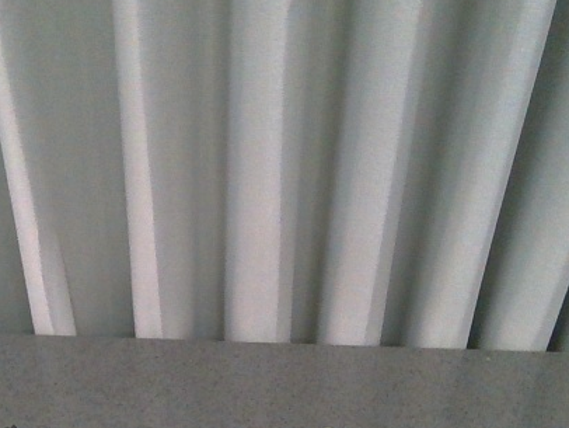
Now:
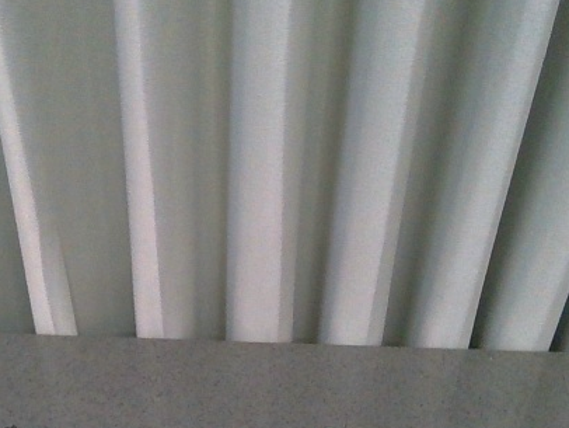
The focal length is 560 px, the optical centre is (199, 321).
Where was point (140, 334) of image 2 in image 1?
[139, 334]
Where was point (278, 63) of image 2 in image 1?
[275, 64]
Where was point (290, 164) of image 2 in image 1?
[288, 165]
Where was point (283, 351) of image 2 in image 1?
[282, 351]
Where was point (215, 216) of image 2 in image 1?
[213, 217]
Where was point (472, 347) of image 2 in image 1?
[470, 347]
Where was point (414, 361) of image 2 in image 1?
[412, 361]
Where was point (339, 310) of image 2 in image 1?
[338, 310]
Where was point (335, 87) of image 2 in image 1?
[333, 88]
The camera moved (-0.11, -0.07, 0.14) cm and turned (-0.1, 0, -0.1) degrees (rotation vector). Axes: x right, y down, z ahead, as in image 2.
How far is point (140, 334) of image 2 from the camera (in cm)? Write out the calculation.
In image 1: (139, 334)
Lens distortion: small
With the camera's turn undone = (139, 334) rotated by (0.1, 0, 0.1) degrees = (139, 333)
Shift in x = 139 - 140 = -1 px, too small to triangulate
Estimated depth ~ 67.8 cm
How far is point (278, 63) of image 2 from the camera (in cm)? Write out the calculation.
In image 1: (275, 64)
Lens distortion: small
With the camera's turn undone = (275, 64) rotated by (0.1, 0, 0.1) degrees = (276, 63)
Shift in x = 276 - 278 = -2 px, too small to triangulate
Estimated depth ~ 49.9 cm
